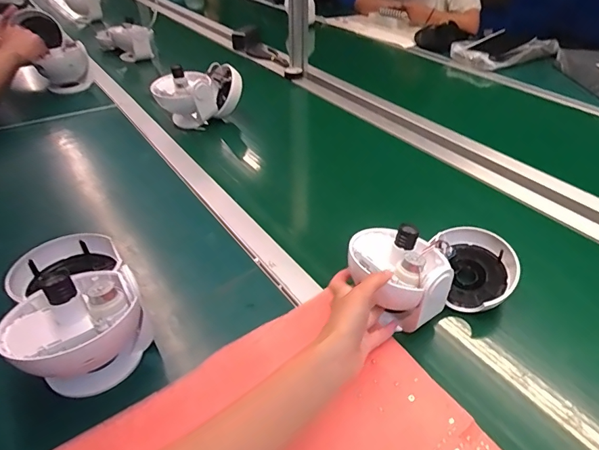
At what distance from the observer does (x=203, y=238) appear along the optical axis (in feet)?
1.921

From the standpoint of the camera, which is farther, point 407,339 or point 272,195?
point 272,195

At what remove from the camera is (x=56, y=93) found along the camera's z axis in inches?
42.56

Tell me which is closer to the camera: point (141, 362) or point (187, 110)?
point (141, 362)

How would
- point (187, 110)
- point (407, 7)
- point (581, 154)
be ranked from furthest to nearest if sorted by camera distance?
point (407, 7) > point (581, 154) > point (187, 110)

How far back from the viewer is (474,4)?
1.570m

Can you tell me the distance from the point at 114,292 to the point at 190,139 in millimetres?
596

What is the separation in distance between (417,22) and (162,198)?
148.8 cm

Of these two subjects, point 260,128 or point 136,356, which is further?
point 260,128

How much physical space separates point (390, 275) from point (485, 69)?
1.073 metres

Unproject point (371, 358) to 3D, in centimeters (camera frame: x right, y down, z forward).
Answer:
(7.6, 13.9, 41.9)

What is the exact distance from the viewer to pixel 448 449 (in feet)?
1.149

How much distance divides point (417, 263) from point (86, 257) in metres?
0.420

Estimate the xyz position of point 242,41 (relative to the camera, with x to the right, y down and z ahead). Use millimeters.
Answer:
(-174, -576, 1295)

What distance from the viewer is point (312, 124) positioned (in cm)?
128.1

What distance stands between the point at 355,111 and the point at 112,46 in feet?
2.746

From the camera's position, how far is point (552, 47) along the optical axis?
1.300 meters

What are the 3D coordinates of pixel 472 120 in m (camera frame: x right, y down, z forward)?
(0.994, -0.601, 2.249)

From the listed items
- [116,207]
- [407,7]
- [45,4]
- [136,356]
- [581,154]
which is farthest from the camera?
[45,4]

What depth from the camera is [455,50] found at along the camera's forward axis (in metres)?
1.271

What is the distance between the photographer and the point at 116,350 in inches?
16.08

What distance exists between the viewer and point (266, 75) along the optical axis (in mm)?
1251

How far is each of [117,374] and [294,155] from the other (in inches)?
40.15
